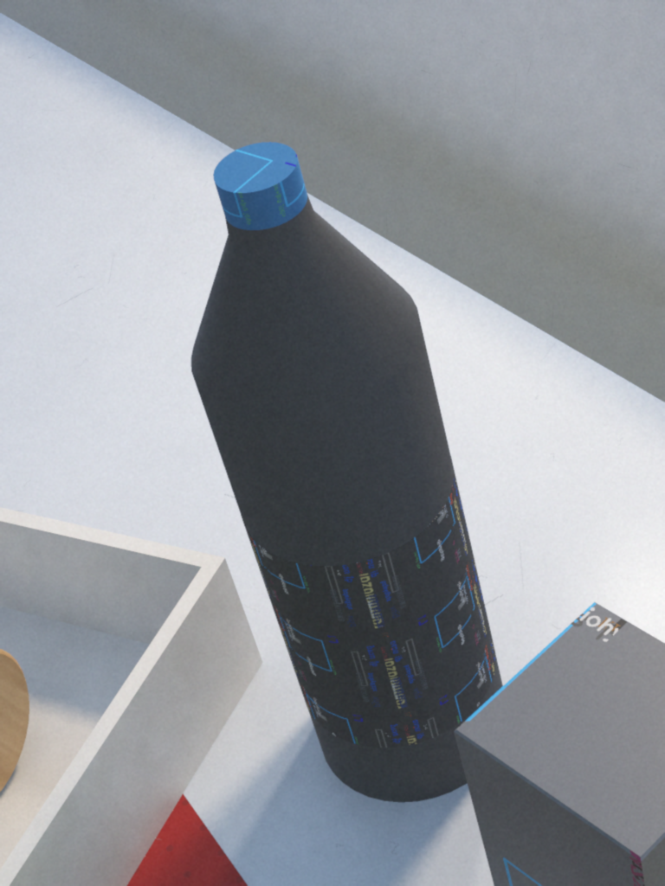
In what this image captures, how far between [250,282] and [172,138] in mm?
638

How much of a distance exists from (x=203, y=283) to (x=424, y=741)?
430mm

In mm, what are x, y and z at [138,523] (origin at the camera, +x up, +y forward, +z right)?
(-44, 960, -104)

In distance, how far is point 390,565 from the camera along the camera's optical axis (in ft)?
2.270

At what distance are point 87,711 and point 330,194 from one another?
572mm

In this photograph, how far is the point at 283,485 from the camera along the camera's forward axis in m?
0.662

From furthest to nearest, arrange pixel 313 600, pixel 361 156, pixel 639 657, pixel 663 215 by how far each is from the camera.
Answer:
pixel 361 156 > pixel 663 215 > pixel 313 600 > pixel 639 657

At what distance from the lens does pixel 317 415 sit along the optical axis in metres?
0.636

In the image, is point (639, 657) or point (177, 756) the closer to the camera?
point (639, 657)

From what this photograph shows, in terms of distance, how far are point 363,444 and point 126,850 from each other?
0.804ft

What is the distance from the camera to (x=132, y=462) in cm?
99.8

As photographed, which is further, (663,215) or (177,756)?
(663,215)

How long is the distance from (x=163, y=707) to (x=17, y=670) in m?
0.081

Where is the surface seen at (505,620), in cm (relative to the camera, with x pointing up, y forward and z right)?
(-8.5, 85.6, 8.3)

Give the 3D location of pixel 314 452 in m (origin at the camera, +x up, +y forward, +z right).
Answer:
(-0.003, 0.647, -0.006)

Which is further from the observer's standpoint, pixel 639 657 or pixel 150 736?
pixel 150 736

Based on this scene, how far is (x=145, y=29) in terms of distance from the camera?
4.707 ft

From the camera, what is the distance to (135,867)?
793mm

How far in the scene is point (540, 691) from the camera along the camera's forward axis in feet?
1.884

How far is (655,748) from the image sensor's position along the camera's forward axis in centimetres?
54.9

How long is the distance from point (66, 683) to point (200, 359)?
280mm

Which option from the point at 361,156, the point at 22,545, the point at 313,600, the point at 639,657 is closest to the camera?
the point at 639,657

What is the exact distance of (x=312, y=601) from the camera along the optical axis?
0.707 metres
